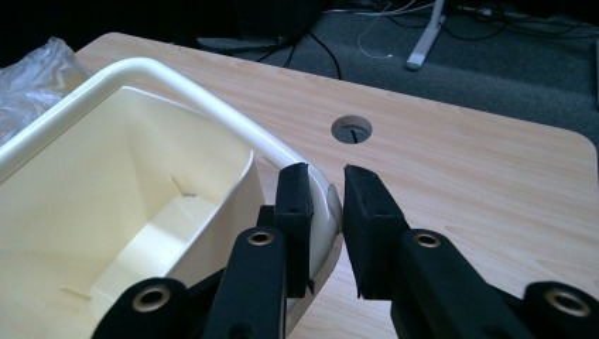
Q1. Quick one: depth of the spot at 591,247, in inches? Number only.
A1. 10

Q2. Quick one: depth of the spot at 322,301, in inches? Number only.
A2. 10

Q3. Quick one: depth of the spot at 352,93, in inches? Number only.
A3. 17

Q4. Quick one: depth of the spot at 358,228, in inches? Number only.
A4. 3

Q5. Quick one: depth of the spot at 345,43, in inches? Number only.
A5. 65

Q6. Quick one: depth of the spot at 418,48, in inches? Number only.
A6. 59

